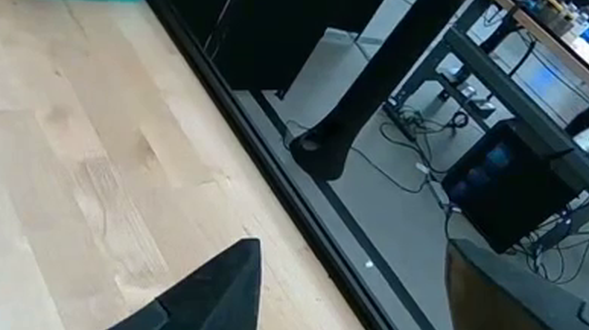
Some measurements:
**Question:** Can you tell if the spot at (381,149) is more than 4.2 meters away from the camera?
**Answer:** no

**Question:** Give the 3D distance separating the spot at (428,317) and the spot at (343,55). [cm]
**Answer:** I get 168.2 centimeters.

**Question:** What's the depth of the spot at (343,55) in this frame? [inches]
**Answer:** 116.2 inches.

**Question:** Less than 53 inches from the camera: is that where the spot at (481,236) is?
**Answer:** no

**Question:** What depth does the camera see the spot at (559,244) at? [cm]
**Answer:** The camera is 266.4 centimeters from the spot at (559,244).

